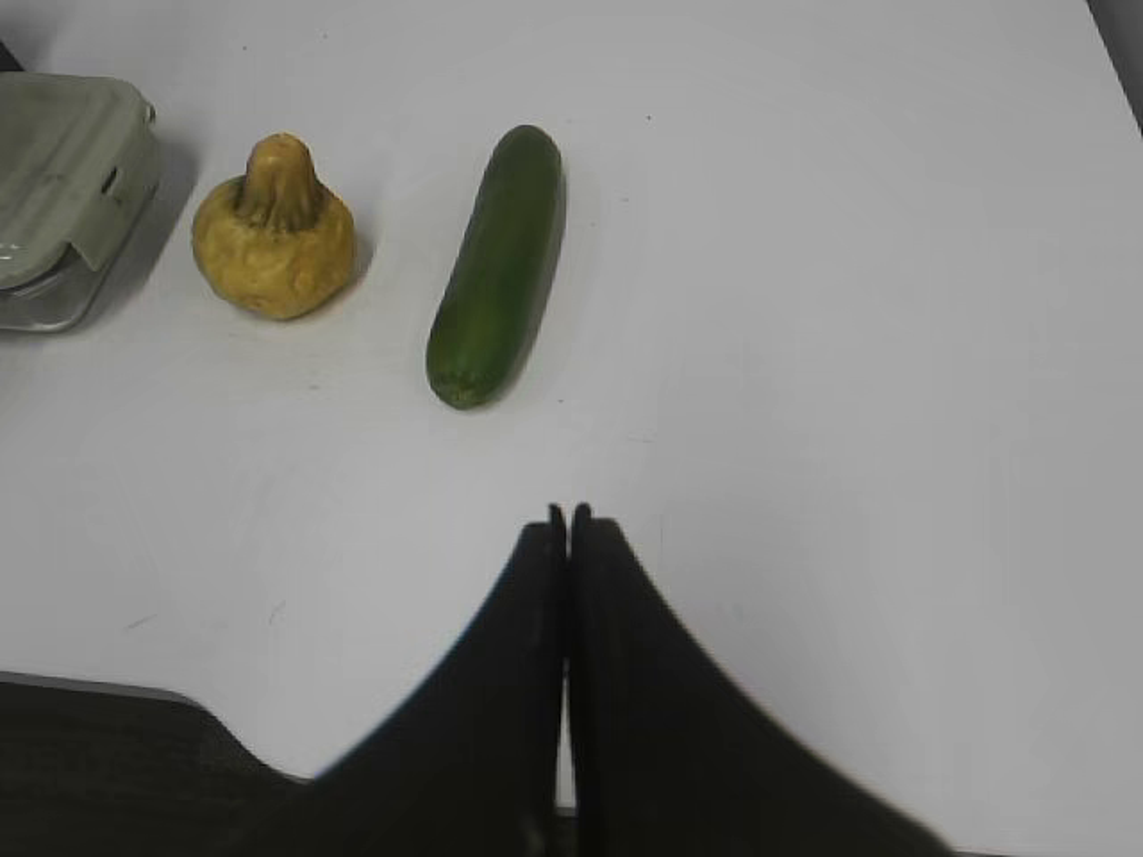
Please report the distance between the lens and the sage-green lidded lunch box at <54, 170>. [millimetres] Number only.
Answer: 402
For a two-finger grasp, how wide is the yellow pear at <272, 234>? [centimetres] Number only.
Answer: 6.8
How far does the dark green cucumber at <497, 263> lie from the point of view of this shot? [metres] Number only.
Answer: 0.398
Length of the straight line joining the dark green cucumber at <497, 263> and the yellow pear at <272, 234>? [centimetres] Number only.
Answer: 9.9
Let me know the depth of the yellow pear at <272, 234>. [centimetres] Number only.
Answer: 38.9
